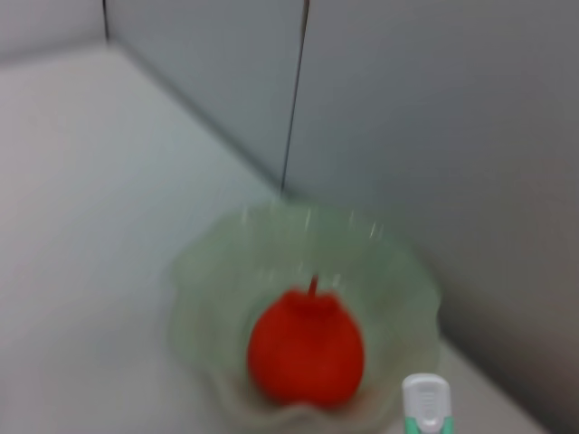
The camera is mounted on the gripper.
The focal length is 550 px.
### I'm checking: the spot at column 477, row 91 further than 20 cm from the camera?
yes

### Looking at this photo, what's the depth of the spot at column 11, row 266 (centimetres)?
about 49.1 cm

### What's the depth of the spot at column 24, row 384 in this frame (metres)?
about 0.410 m

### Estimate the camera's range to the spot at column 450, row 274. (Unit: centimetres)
about 47.7 cm

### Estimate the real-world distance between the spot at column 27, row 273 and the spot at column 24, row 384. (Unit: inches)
about 4.5 in

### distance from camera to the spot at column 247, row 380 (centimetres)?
about 42.2 cm

